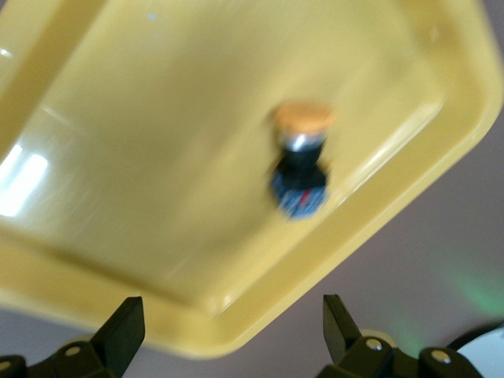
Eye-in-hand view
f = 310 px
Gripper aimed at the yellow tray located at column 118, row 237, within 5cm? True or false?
false
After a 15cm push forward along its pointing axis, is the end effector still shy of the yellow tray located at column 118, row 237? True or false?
false
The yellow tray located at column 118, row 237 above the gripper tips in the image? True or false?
True.
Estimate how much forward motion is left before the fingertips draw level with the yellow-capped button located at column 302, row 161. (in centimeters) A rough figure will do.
It's 4cm.
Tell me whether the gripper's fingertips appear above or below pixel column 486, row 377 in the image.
In the image, the gripper's fingertips are above pixel column 486, row 377.
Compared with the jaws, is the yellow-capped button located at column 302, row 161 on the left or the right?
My answer: right.
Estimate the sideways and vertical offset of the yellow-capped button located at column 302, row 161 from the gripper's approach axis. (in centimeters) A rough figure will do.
It's 4cm to the right and 7cm up in the gripper's frame.
